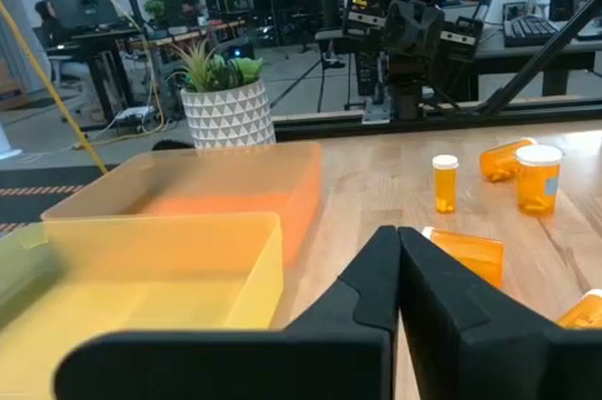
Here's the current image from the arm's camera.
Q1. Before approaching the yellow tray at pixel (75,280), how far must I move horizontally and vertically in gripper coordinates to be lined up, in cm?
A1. left by 29.1 centimetres / down by 18.1 centimetres

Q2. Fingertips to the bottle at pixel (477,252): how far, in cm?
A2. 24.6 centimetres

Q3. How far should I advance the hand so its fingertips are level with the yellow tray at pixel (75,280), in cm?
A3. 24.8 centimetres

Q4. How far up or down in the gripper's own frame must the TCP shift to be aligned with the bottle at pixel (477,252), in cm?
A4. down by 11.9 centimetres

